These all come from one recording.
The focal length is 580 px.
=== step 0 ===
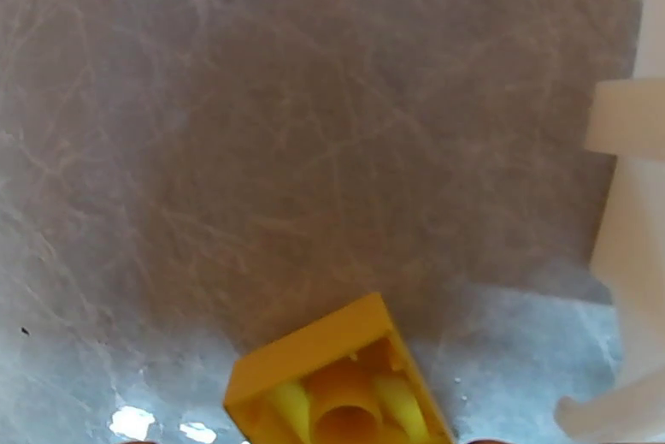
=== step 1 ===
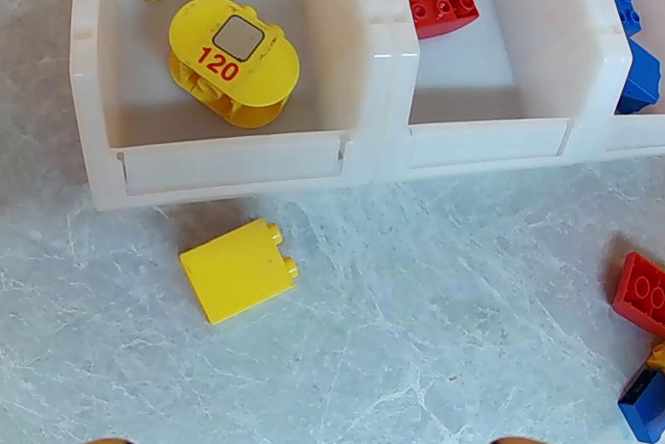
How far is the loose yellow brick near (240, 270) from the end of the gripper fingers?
Looks like 142 mm.

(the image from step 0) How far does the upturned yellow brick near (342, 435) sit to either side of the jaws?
It's 13 mm right.

